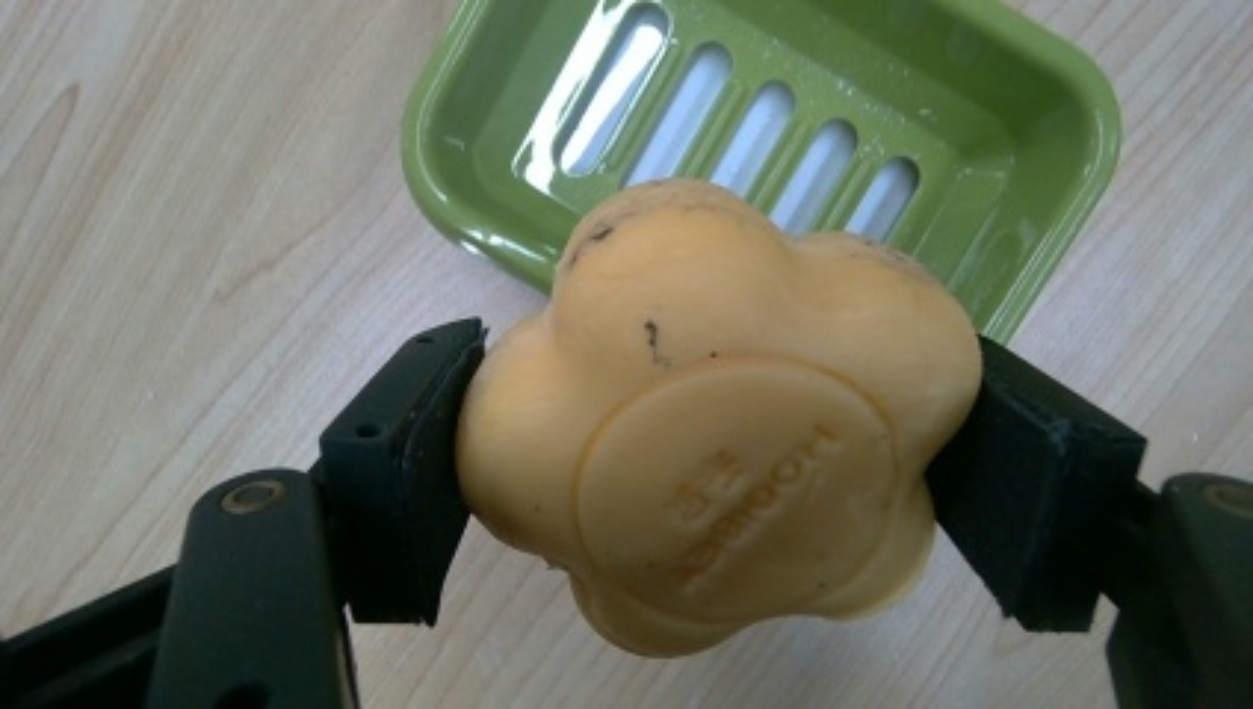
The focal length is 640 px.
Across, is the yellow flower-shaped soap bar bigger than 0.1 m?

no

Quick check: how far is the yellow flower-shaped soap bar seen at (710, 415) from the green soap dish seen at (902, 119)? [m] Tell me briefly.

Estimated: 0.117 m.

